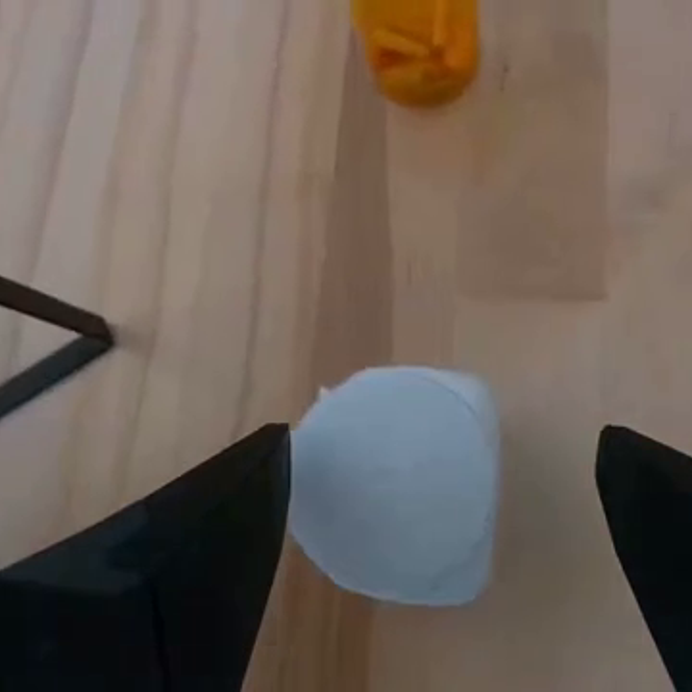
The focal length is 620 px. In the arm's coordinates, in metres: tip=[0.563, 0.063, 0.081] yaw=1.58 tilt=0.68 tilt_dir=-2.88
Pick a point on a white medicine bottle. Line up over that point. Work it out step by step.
White medicine bottle: at (396, 485)
Where the gripper would land: (457, 459)
Gap right in the picture ≈ -0.011 m
Gap up in the picture ≈ -0.004 m
Picture right, in the arm's axes = (cos(yaw), sin(yaw)) = (cos(1.58), sin(1.58)) = (-0.009, 1.000)
Picture up, in the arm's axes = (-sin(yaw), cos(yaw)) = (-1.000, -0.009)
Move = gap right · picture right + gap up · picture up = -0.011 · (-0.009, 1.000) + (-0.004) · (-1.000, -0.009) = (0.004, -0.011) m
Goal = tip + move = (0.563, 0.063) + (0.004, -0.011) = (0.567, 0.052) m
Distance to move = √(0.004² + (-0.011)²) = 0.012 m
Lined up before the move (within 0.02 m)? 0.012 < 0.02, so yes
